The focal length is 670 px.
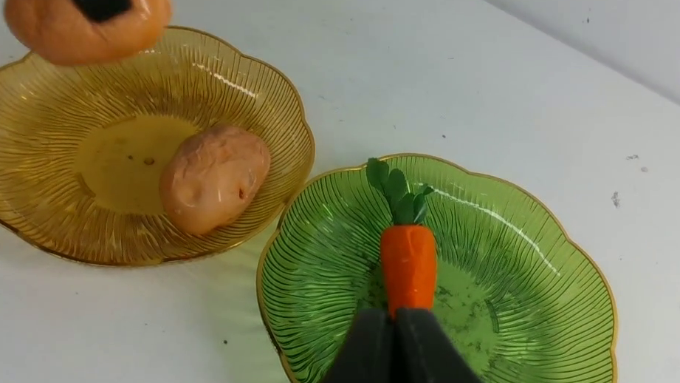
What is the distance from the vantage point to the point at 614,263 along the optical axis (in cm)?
55.1

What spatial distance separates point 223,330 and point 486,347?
7.26 inches

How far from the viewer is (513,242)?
519 millimetres

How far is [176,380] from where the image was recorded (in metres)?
0.425

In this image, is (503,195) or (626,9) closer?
(503,195)

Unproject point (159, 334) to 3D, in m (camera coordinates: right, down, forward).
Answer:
(-0.117, 0.093, 0.443)

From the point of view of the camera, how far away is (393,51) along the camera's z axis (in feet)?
2.260

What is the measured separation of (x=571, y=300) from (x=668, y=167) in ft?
0.791

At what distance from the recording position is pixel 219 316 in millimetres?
458

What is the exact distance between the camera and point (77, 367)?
0.421 m

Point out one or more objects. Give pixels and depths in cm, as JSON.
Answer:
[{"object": "green plate", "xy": [534, 290], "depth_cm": 50.3}]

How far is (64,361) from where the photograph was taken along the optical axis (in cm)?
42.3

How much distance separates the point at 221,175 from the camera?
18.30 inches

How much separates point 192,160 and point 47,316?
13.4cm

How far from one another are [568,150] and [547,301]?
0.643 ft

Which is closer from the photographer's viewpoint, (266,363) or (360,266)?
(266,363)

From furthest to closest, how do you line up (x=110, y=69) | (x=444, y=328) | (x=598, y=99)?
(x=598, y=99) > (x=110, y=69) > (x=444, y=328)

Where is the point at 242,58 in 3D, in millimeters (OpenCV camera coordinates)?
(-82, -112, 571)
